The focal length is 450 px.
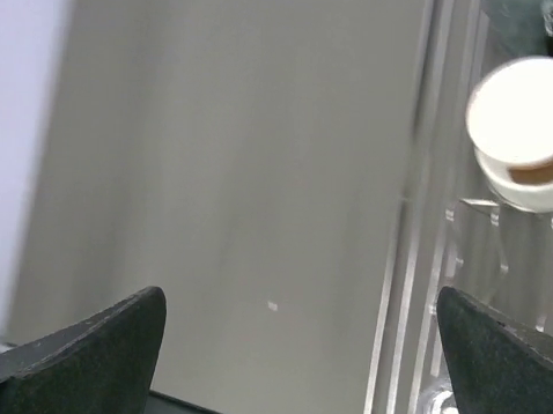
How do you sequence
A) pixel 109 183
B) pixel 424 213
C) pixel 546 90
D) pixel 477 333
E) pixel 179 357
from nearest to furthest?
pixel 477 333, pixel 546 90, pixel 424 213, pixel 179 357, pixel 109 183

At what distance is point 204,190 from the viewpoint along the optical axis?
1.815 feet

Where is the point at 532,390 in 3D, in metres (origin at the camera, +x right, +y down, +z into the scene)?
(0.049, 0.035, 0.081)

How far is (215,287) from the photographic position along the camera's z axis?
0.510m

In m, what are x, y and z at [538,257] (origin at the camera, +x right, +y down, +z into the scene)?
(0.197, 0.037, 0.323)

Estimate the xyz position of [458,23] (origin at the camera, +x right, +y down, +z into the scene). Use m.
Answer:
(0.165, -0.165, 0.405)

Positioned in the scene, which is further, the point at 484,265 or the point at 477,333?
the point at 484,265

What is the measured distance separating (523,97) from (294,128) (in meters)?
0.272

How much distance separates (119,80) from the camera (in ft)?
2.358

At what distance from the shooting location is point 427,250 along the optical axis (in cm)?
37.6

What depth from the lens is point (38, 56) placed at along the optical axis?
34.90 inches

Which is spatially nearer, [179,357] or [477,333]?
[477,333]

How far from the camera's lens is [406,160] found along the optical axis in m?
0.406

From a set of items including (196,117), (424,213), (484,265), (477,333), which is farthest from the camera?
(196,117)

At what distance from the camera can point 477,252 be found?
1.151ft

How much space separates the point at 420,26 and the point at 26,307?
704 millimetres

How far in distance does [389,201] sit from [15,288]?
66.4 centimetres

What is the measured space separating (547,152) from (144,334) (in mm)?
221

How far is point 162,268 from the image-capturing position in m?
0.568

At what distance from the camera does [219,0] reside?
617 mm

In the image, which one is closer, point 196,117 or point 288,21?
point 288,21

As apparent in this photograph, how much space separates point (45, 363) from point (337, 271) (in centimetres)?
35.4

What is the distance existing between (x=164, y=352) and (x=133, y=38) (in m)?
0.472
